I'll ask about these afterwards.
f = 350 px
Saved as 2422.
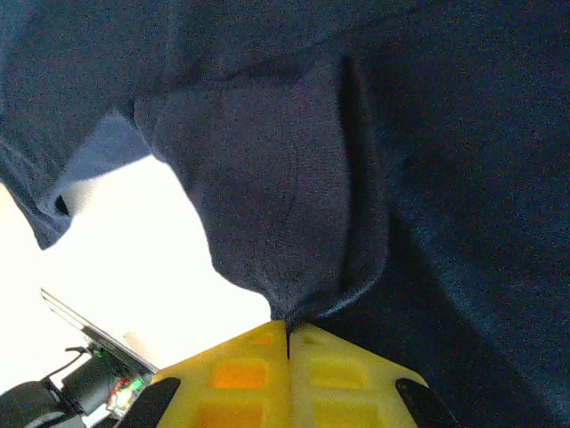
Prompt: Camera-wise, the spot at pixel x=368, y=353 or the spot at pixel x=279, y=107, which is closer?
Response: spot at pixel x=368, y=353

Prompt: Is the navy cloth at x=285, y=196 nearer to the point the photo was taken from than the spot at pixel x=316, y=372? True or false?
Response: False

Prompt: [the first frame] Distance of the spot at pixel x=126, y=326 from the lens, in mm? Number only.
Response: 382

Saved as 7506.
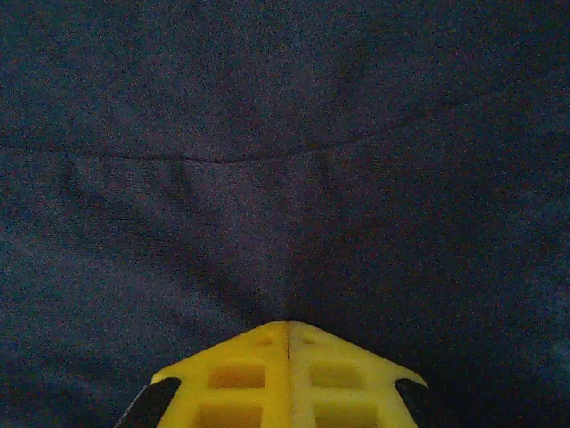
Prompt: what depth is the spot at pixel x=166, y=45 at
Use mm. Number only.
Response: 81

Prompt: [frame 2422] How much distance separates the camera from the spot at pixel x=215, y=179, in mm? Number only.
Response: 115

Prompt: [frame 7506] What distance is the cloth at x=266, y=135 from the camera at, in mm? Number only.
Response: 82

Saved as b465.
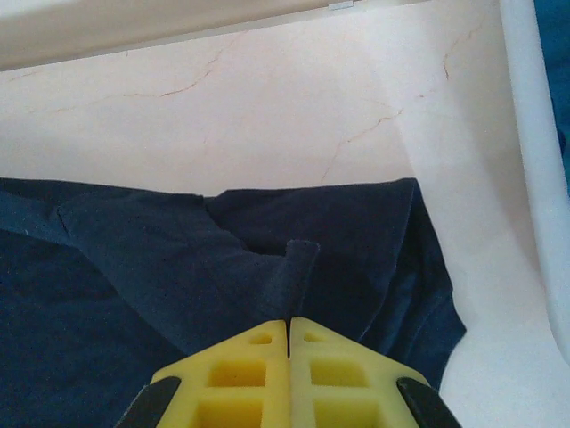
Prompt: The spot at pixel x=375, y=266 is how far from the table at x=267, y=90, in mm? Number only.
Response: 190

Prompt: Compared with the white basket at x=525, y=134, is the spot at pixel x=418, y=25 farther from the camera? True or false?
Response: True

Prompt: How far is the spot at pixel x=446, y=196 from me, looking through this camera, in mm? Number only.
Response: 249

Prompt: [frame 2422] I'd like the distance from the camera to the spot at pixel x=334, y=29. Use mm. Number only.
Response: 91

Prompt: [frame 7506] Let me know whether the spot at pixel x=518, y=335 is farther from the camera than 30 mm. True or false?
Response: True

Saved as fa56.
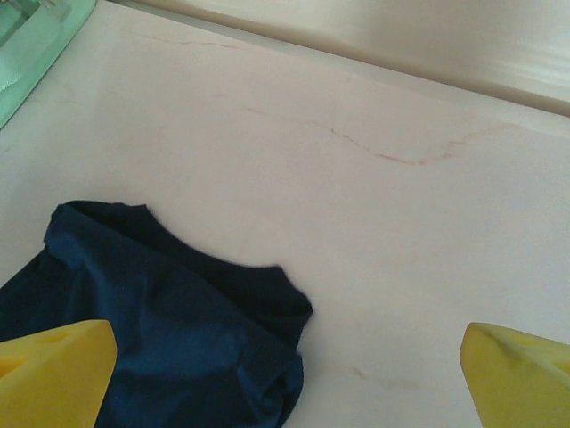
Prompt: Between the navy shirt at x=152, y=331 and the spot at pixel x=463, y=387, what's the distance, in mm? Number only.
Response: 226

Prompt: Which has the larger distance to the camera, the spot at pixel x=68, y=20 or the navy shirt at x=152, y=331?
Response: spot at pixel x=68, y=20

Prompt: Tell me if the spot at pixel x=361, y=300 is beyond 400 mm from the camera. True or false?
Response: False

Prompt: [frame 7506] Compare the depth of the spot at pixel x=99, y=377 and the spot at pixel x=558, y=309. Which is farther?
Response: spot at pixel x=99, y=377

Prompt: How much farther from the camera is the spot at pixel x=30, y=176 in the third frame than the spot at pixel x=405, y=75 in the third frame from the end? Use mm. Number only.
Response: 295

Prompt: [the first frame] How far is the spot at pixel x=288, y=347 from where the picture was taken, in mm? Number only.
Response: 76

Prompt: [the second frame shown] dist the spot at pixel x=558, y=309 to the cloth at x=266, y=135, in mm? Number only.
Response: 79

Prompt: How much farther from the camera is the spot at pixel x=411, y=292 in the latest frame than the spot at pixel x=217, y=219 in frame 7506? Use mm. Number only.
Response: 171

